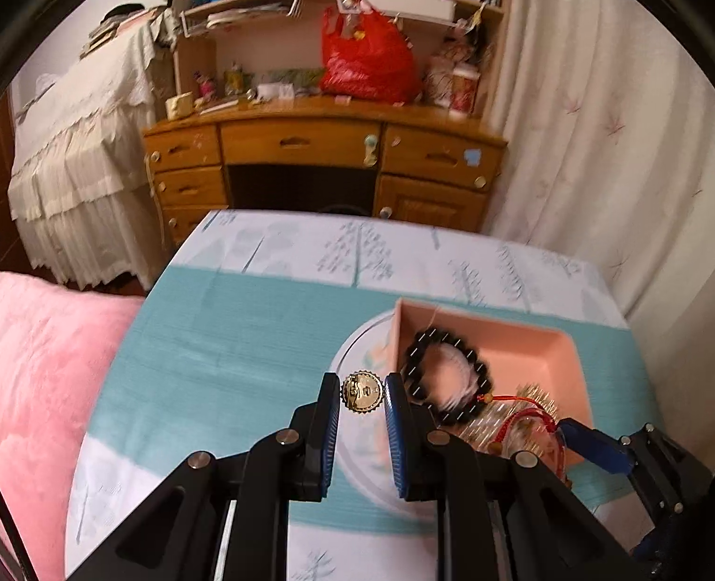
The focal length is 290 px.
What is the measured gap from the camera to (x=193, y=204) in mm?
904

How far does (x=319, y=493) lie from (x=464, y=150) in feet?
2.733

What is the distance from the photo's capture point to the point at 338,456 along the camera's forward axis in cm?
18.6

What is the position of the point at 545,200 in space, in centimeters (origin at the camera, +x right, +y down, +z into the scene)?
(40.5, -20.3, 50.9)

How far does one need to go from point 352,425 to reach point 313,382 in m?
0.049

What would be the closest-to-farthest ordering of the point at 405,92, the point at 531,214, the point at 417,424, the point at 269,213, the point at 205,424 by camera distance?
the point at 417,424
the point at 205,424
the point at 269,213
the point at 531,214
the point at 405,92

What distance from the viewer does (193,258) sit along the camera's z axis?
32.5cm

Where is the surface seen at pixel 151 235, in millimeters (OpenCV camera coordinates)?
(-861, -246, 971)

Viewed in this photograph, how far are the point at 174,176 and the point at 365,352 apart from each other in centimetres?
98.5

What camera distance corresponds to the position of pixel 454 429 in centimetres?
19.1

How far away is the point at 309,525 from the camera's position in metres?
0.148

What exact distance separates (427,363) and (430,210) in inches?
27.73

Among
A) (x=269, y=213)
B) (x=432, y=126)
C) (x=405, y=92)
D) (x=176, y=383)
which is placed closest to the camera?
(x=176, y=383)

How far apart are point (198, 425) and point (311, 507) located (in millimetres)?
111

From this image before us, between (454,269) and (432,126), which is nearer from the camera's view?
(454,269)

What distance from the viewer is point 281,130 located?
28.26 inches

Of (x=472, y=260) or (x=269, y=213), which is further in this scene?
(x=269, y=213)

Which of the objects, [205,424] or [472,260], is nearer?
[205,424]

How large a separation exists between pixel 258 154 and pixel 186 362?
74.1 centimetres

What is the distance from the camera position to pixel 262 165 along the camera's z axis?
0.931 metres

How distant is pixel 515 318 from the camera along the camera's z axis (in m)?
0.291

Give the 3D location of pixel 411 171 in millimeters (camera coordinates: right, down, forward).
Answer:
(153, -343, 772)

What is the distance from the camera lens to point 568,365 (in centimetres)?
21.1
